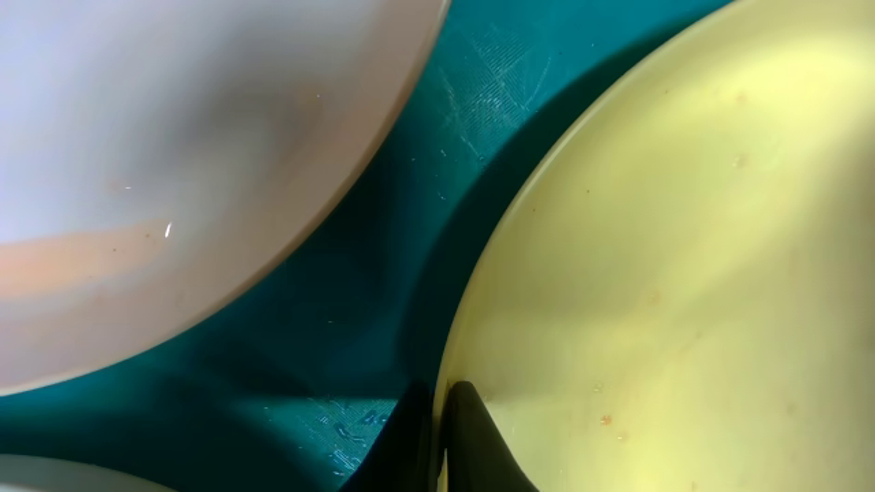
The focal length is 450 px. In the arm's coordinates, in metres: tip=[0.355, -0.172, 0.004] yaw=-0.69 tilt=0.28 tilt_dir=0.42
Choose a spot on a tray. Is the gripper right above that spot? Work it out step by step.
Tray: at (615, 274)
Going straight down, the gripper lands at: (431, 383)
Gap right in the image ≈ 0.042 m
Gap up in the image ≈ 0.027 m
Image right, in the arm's axes = (cos(yaw), sin(yaw)) = (cos(-0.69), sin(-0.69)) = (0.771, -0.637)
Image up, in the arm's axes = (-sin(yaw), cos(yaw)) = (0.637, 0.771)
Move = gap right · image right + gap up · image up = 0.042 · (0.771, -0.637) + 0.027 · (0.637, 0.771) = (0.050, -0.006) m
Goal = tip + move = (0.355, -0.172) + (0.050, -0.006) = (0.405, -0.178) m
Length of the move = √(0.050² + (-0.006)²) = 0.050 m
Lined up (within 0.02 m)? 0.050 ≥ 0.02, so no
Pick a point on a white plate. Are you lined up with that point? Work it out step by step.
White plate: at (179, 151)
Going straight down, the gripper lands at: (431, 383)
Gap right in the image ≈ -0.049 m
Gap up in the image ≈ 0.053 m
Image right, in the arm's axes = (cos(yaw), sin(yaw)) = (cos(-0.69), sin(-0.69)) = (0.771, -0.637)
Image up, in the arm's axes = (-sin(yaw), cos(yaw)) = (0.637, 0.771)
Move = gap right · image right + gap up · image up = -0.049 · (0.771, -0.637) + 0.053 · (0.637, 0.771) = (-0.004, 0.072) m
Goal = tip + move = (0.355, -0.172) + (-0.004, 0.072) = (0.351, -0.100) m
Length of the move = √((-0.004)² + 0.072²) = 0.072 m
Lined up (within 0.02 m)? 0.072 ≥ 0.02, so no
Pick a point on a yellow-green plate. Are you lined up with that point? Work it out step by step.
Yellow-green plate: at (656, 246)
Going straight down, the gripper lands at: (431, 383)
Gap right in the image ≈ 0.051 m
Gap up in the image ≈ 0.033 m
Image right, in the arm's axes = (cos(yaw), sin(yaw)) = (cos(-0.69), sin(-0.69)) = (0.771, -0.637)
Image up, in the arm's axes = (-sin(yaw), cos(yaw)) = (0.637, 0.771)
Move = gap right · image right + gap up · image up = 0.051 · (0.771, -0.637) + 0.033 · (0.637, 0.771) = (0.060, -0.007) m
Goal = tip + move = (0.355, -0.172) + (0.060, -0.007) = (0.415, -0.179) m
Length of the move = √(0.060² + (-0.007)²) = 0.060 m
Lined up (within 0.02 m)? 0.060 ≥ 0.02, so no
